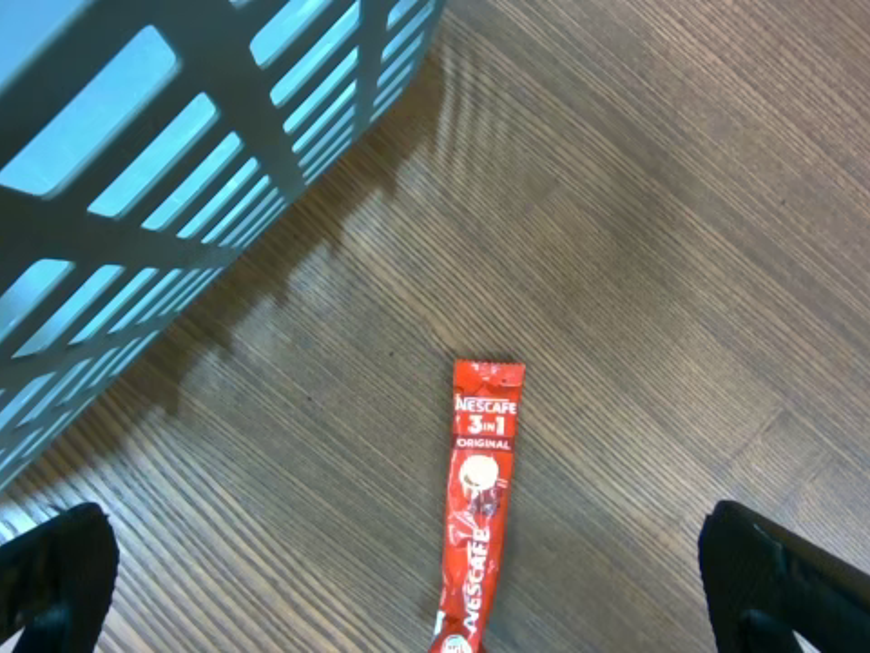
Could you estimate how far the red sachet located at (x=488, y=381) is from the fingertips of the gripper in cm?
19.4
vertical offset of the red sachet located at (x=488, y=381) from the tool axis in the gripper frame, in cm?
7.7 down
